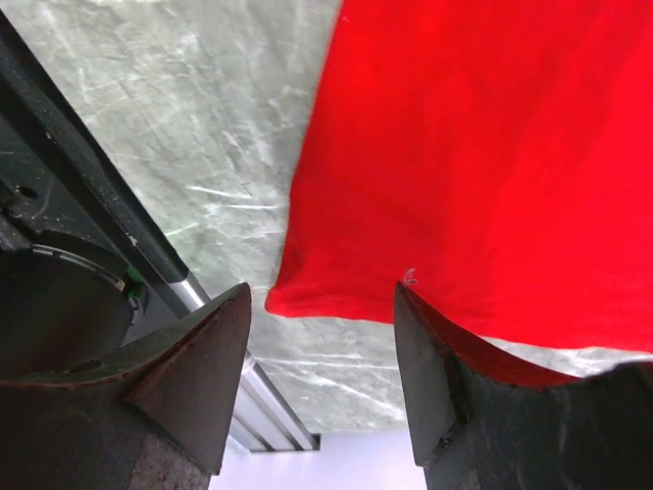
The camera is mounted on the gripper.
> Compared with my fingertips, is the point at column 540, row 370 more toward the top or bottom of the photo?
Bottom
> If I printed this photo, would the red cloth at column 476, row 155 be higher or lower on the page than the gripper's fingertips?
Higher
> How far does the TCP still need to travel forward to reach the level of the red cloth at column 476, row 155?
3.0 cm
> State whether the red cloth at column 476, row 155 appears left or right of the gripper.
Right
